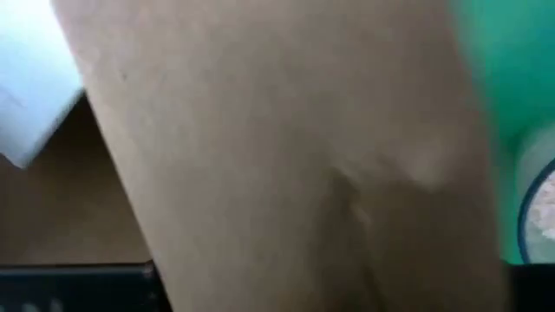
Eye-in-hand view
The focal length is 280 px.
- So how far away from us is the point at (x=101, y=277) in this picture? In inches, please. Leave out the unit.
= 1.4
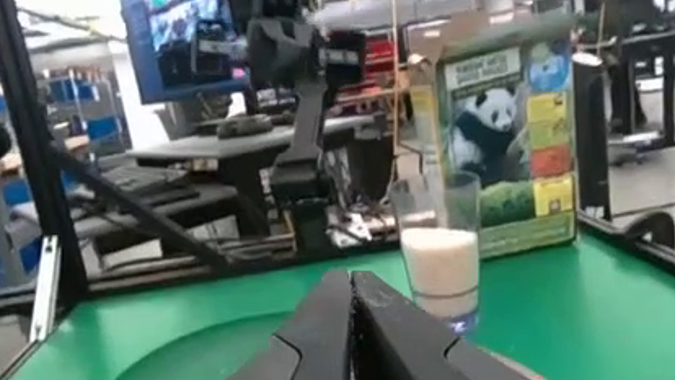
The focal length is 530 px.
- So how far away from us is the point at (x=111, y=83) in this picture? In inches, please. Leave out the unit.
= 203.5
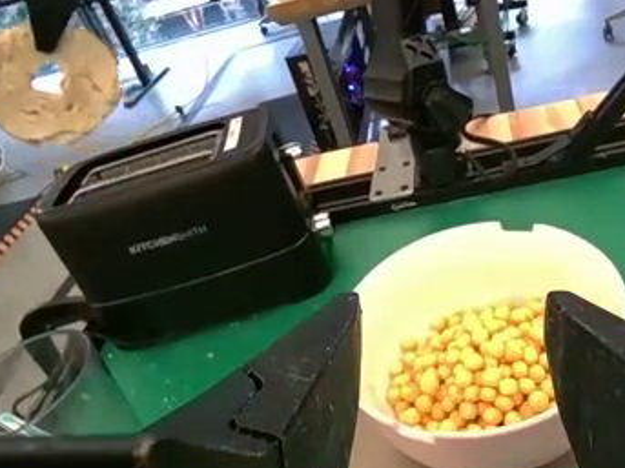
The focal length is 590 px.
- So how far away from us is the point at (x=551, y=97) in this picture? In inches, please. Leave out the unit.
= 99.9
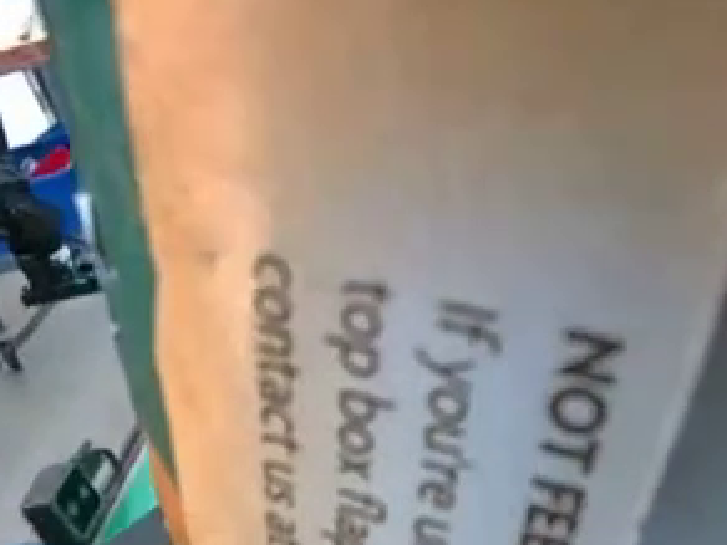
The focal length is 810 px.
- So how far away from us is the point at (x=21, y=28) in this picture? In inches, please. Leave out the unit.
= 99.7
